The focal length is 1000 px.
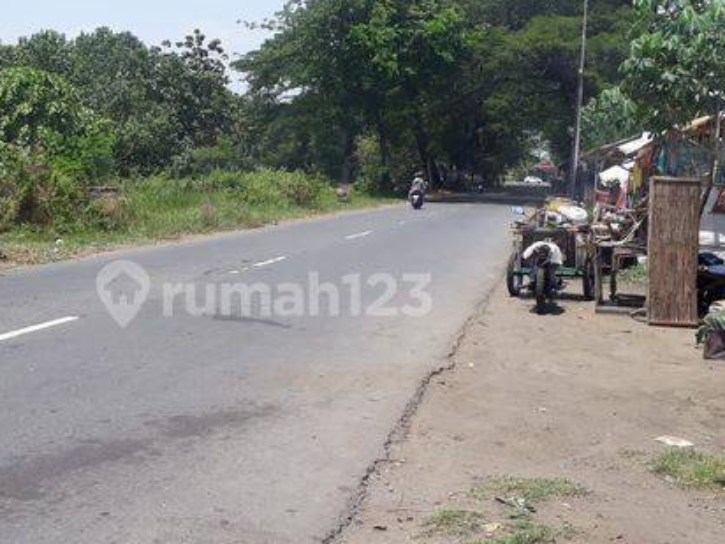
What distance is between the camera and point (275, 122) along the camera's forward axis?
61174 mm

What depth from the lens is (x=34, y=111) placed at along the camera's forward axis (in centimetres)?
2660

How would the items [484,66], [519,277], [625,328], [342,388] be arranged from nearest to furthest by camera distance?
[342,388], [625,328], [519,277], [484,66]

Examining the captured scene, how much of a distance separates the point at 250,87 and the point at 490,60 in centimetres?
1454

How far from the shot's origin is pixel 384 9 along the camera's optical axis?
52.7m

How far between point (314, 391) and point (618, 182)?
94.6ft

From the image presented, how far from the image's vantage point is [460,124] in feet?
212

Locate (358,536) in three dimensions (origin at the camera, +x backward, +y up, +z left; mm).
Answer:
(-5166, -1364, 24)

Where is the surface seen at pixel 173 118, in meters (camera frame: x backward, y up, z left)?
(-47.02, 7.27, 8.97)

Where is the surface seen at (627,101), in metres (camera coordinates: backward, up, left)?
(-15.47, 2.54, -3.92)

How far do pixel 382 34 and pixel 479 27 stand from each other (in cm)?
720

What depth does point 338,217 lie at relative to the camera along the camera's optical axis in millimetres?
36455

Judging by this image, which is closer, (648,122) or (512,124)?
(648,122)

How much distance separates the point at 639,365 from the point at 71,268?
33.0 ft

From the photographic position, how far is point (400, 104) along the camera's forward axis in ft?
184

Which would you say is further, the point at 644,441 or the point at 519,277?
the point at 519,277

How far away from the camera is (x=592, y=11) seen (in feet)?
175

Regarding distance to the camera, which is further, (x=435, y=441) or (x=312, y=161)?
(x=312, y=161)

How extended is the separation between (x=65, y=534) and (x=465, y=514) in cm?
212

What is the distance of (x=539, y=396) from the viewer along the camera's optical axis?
8.70 m

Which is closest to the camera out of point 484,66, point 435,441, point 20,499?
point 20,499

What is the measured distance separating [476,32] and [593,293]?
4122 cm

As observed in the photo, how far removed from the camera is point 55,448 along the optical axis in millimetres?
6118
